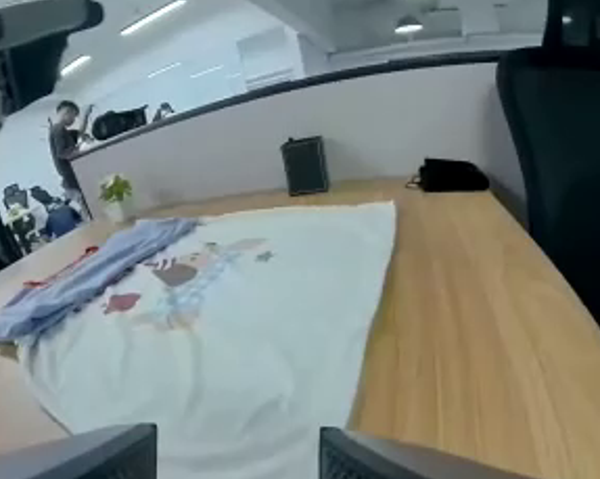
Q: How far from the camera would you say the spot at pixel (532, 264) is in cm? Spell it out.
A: thirty-two centimetres
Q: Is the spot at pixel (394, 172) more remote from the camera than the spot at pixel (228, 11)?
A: no
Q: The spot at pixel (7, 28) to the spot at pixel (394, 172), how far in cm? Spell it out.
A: seventy-five centimetres
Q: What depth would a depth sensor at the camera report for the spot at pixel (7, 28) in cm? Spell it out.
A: fifteen centimetres
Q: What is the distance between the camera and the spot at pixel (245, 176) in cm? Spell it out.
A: eighty-five centimetres
